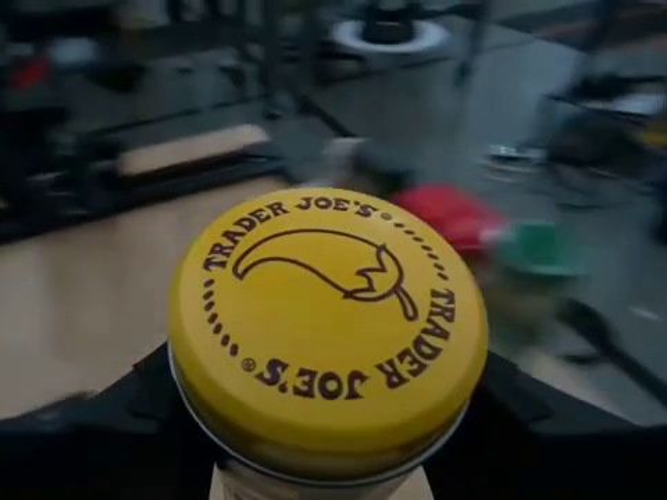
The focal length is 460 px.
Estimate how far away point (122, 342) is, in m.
0.51
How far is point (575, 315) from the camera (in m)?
1.46
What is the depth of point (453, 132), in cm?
239.2
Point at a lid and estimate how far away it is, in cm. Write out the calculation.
Location: (328, 325)
Edge pixels: (170, 331), (485, 331)
Size in pixels = 485 - 170 = 315 px
True size ≈ 4.6 cm
Distance = focal length × true size / size in pixels = 460 × 4.6 / 315 = 6.7 cm
